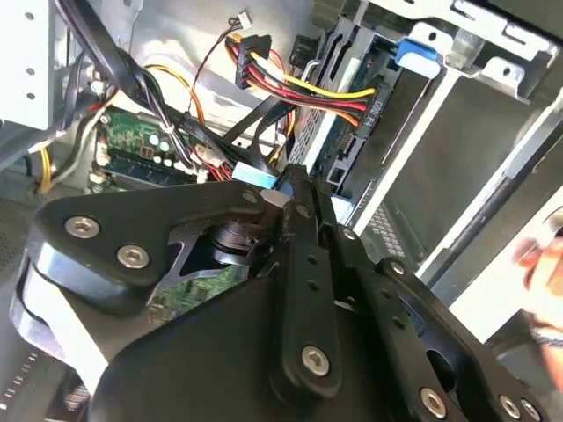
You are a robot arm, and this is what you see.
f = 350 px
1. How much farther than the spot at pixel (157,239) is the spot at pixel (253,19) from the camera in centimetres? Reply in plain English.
Looks like 18.7 cm.
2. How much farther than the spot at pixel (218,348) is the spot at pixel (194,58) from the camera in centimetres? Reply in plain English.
Looks like 21.5 cm.
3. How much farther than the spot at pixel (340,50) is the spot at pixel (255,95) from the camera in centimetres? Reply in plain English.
Looks like 11.7 cm.
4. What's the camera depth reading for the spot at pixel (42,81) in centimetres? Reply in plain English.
The spot at pixel (42,81) sits about 13.5 cm away.
